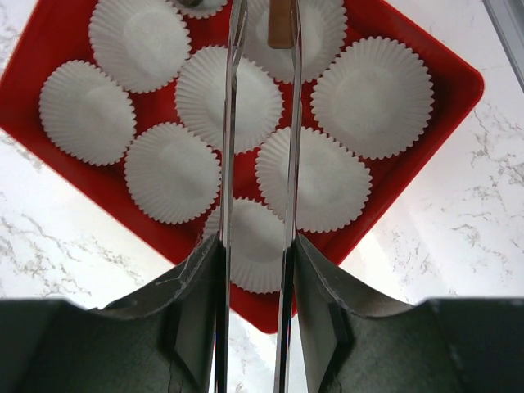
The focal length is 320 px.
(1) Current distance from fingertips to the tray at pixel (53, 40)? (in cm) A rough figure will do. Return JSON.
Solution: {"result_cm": 20}
